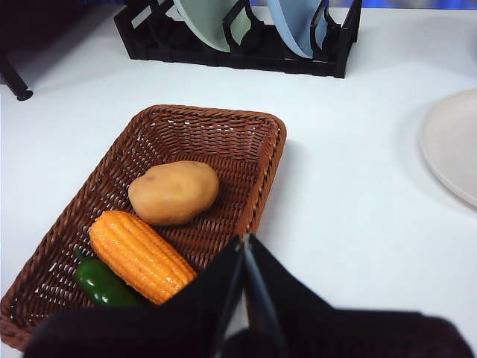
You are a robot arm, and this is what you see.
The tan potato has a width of 6 cm.
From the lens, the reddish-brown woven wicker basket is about 37 cm away.
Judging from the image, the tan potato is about 9 cm long.
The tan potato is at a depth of 33 cm.
